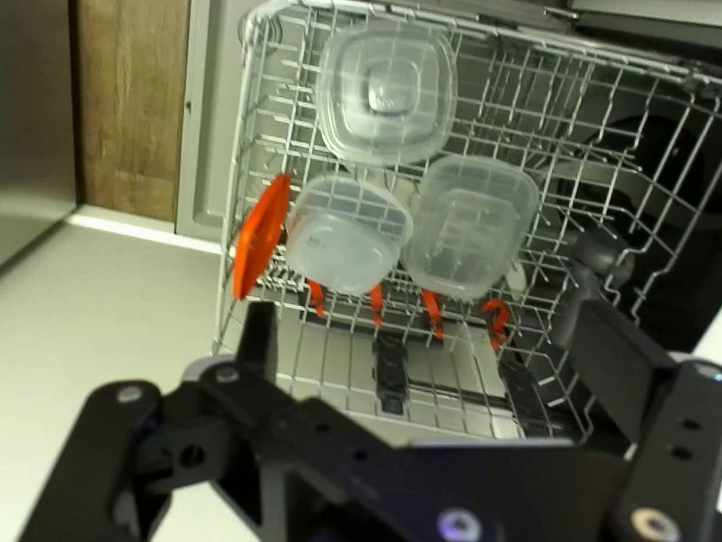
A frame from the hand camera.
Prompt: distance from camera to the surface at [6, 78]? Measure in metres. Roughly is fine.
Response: Depth: 0.94 metres.

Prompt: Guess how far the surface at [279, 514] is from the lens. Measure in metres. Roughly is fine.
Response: Somewhere near 0.10 metres.

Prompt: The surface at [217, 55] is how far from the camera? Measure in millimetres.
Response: It's roughly 1039 millimetres from the lens.

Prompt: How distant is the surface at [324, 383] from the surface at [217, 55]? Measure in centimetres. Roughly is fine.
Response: About 66 centimetres.

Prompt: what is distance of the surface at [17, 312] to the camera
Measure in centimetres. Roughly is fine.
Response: Close to 95 centimetres.

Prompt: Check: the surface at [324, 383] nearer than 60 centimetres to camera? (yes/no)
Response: No.

